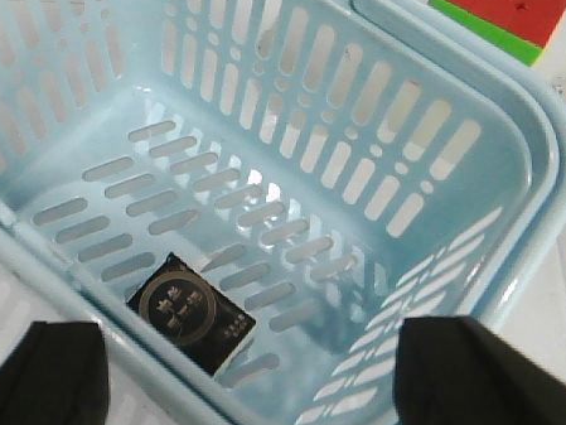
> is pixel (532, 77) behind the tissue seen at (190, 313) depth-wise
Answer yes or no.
no
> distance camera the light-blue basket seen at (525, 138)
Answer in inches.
12.2 inches, roughly.
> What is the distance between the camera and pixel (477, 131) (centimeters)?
Approximately 33.3 centimeters.
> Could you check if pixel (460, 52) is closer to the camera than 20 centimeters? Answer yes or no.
no
